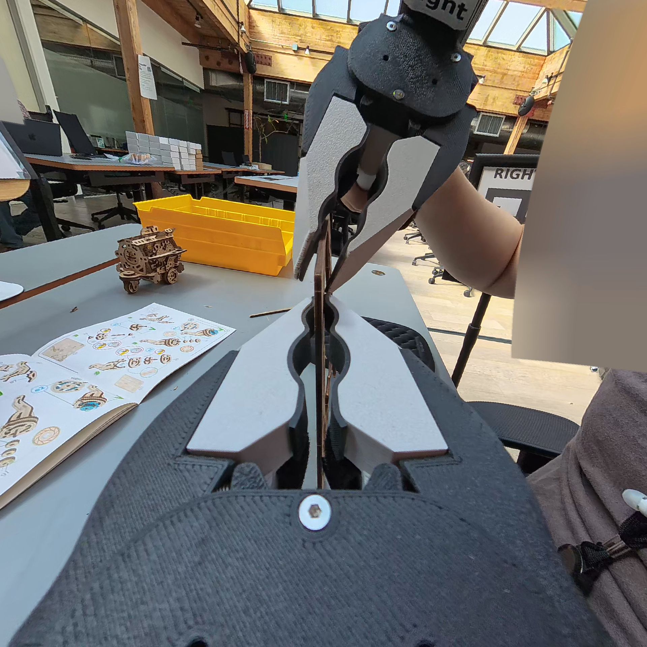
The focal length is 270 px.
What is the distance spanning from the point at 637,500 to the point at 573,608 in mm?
236

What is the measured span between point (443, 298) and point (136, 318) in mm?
2745

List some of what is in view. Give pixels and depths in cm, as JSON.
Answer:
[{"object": "yellow bin", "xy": [224, 234], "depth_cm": 52.4}, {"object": "thin laser-cut wooden sheet", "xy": [319, 326], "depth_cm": 12.2}, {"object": "assembled wooden model", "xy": [148, 256], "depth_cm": 41.7}, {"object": "open instruction booklet", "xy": [104, 363], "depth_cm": 27.8}]

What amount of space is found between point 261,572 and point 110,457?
231 millimetres

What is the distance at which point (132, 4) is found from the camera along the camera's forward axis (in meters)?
3.227

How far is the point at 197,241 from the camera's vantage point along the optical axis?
0.539 meters

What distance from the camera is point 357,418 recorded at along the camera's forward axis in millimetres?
72

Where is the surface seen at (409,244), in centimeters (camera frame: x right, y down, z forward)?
(147.2, -134.6, 462.3)

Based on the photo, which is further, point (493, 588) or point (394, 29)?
point (394, 29)

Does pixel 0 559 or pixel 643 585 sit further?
pixel 643 585

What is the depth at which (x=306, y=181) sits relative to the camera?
145 mm

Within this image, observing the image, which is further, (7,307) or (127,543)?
(7,307)

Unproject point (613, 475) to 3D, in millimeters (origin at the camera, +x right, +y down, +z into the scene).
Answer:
(232, 122, 217)

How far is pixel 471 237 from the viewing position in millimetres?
302

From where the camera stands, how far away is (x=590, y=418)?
0.250 meters

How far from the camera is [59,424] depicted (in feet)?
0.674

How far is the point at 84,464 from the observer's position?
19.8 cm

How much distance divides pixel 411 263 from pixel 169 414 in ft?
12.513
